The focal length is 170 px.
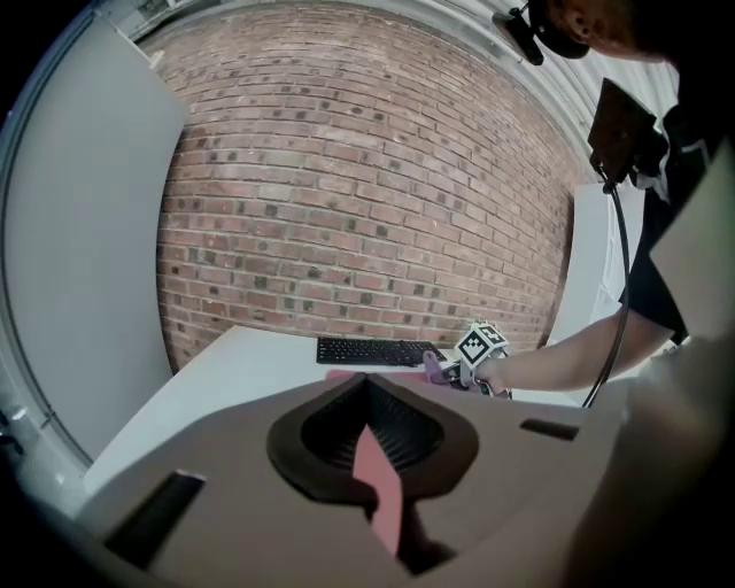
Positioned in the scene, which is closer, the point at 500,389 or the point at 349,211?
the point at 500,389

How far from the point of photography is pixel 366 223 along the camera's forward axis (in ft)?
1.75

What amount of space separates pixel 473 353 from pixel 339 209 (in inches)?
20.66

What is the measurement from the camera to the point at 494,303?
71.3cm

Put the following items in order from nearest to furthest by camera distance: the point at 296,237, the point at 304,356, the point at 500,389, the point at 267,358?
the point at 500,389 → the point at 267,358 → the point at 304,356 → the point at 296,237

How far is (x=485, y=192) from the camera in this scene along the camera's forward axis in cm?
57.4

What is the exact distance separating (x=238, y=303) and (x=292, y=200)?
38.9 cm

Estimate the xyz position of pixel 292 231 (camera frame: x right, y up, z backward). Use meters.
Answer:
(-0.220, 0.189, -0.500)

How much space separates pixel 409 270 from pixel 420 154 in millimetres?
426

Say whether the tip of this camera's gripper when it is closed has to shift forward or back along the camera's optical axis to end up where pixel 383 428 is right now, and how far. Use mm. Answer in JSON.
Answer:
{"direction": "back", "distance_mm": 25}

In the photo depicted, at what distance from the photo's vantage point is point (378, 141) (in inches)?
18.47

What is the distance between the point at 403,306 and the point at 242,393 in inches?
21.63

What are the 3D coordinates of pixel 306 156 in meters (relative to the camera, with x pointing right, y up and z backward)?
(-0.179, 0.426, -0.447)

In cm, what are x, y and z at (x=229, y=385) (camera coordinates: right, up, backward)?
(-28.8, -20.2, -29.0)

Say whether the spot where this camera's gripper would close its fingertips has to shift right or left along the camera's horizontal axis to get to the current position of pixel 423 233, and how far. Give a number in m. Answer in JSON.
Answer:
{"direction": "right", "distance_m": 0.205}

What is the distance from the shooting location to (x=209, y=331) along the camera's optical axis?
51.7 centimetres

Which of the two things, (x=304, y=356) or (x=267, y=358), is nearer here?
(x=267, y=358)

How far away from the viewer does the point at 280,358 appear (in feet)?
1.42

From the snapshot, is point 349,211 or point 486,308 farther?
point 486,308

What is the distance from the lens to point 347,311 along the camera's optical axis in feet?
1.95

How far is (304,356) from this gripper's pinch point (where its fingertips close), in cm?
42.1

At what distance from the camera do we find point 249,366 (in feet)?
1.20

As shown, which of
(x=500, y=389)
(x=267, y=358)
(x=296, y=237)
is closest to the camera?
(x=500, y=389)

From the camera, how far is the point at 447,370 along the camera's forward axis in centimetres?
35.5

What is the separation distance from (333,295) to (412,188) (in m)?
0.46

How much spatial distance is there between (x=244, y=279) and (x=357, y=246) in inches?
15.49

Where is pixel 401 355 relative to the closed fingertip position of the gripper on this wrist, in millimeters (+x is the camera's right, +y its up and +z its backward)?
(118, -155, -427)
